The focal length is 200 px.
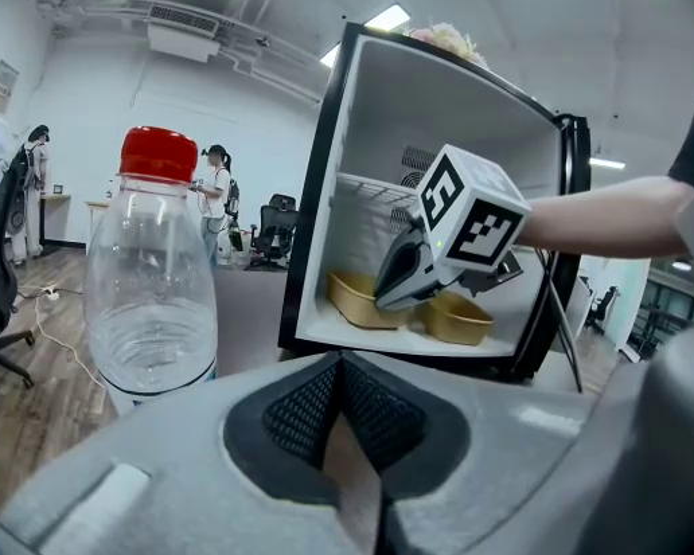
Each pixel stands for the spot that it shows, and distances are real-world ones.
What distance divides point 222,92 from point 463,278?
364.0 cm

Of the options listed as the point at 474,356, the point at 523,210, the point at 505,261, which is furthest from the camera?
the point at 474,356

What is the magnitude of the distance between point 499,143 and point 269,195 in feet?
10.039

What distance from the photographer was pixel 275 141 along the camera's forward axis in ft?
8.400

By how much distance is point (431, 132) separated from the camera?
1.151 feet

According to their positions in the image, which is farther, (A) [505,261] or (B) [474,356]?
(B) [474,356]

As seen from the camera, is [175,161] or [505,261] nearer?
[175,161]

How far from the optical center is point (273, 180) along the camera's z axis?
9.031 feet

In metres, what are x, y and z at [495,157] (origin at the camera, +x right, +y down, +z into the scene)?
(0.341, -0.260, 0.352)

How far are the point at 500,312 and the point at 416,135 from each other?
412 millimetres

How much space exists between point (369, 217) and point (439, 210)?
0.289 meters

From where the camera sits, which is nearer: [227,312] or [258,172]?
[227,312]

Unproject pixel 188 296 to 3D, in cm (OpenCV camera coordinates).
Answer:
(-6.6, 1.0, 7.3)

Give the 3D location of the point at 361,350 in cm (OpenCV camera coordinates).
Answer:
(1.9, 10.0, 27.6)

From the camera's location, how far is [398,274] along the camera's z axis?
0.859 ft

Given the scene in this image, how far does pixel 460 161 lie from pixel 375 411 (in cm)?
16.9

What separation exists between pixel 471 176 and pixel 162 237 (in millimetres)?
179

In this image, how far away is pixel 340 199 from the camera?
409mm

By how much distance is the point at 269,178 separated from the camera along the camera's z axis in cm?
271.0

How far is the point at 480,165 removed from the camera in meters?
0.135

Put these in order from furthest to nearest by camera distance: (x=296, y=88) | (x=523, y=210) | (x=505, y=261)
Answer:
1. (x=296, y=88)
2. (x=505, y=261)
3. (x=523, y=210)

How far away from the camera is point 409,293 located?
22.0 cm

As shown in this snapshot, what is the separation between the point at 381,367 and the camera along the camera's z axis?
0.092m
